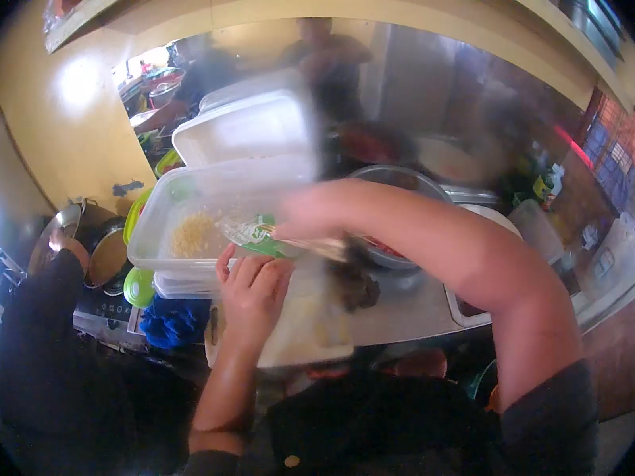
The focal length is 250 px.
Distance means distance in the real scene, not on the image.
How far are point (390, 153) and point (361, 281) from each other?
0.469 m

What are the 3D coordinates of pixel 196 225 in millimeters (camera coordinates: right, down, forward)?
(-260, -27, 479)

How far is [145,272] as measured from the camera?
46.5 centimetres

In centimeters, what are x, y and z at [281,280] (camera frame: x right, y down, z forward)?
(-4.2, 5.0, 27.9)

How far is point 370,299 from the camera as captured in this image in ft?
1.701

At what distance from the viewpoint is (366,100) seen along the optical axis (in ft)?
3.672

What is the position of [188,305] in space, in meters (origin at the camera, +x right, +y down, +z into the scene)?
(-0.277, 0.145, 0.461)

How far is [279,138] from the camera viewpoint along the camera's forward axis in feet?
1.587

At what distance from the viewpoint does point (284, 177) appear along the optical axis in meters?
0.504

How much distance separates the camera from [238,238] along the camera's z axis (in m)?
0.392

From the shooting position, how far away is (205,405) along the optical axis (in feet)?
0.846

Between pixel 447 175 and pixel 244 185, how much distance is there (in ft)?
2.287

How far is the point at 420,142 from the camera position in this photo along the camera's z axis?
0.850 metres

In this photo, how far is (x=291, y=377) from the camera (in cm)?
44.5
